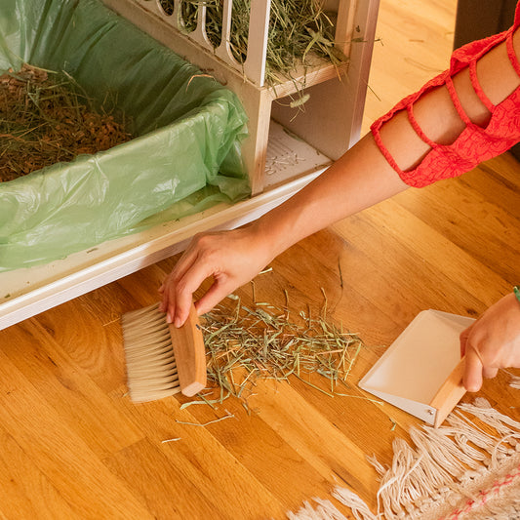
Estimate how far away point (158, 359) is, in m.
1.914
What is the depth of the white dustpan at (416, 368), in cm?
195.5
